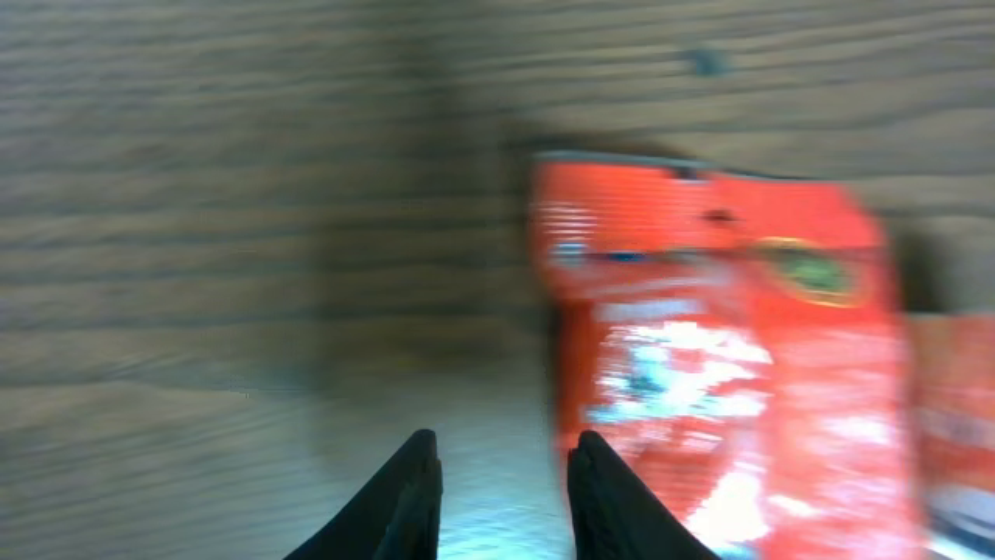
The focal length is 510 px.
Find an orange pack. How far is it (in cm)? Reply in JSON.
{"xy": [717, 274], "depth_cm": 14.5}
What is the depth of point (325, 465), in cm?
14.6
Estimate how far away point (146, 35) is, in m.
0.152
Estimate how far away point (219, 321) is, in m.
0.146
